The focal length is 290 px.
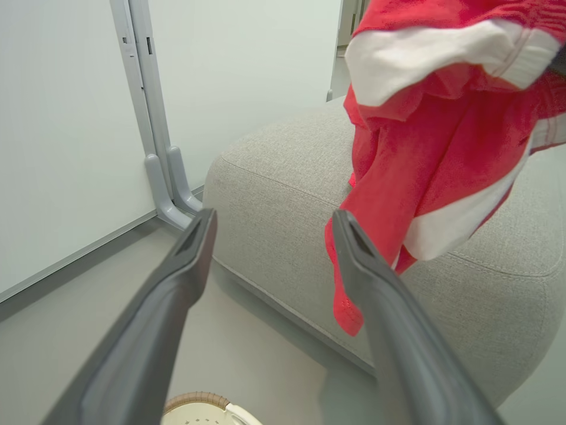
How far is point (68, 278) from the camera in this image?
26.06 inches

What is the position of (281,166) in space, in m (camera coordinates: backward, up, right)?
(-0.456, 0.073, -0.002)

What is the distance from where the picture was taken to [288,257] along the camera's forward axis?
445mm

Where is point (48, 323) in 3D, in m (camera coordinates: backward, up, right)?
(-0.566, -0.232, -0.487)

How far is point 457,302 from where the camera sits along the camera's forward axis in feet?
1.081

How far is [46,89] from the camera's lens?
48.0 centimetres

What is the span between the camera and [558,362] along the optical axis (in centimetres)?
55.3

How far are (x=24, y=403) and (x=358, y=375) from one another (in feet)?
1.890

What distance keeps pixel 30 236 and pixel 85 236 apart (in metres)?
0.110

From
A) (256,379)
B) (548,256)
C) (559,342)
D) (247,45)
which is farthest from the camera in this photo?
(247,45)

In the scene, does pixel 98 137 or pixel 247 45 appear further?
pixel 247 45

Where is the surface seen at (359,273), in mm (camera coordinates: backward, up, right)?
(-85, -18, 22)

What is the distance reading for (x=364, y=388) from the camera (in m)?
0.512

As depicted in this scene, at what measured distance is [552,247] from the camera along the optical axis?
1.084 feet

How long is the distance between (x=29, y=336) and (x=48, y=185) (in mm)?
308

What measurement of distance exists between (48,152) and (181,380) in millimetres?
494

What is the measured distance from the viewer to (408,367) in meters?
0.062

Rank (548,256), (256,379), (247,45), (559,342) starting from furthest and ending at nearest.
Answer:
(247,45), (559,342), (256,379), (548,256)

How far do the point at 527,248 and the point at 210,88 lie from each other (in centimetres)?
77.1

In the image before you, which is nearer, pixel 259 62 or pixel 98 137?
pixel 98 137

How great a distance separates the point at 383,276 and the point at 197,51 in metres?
0.806

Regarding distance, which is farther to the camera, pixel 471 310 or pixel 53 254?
pixel 53 254

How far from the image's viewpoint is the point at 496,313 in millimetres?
316
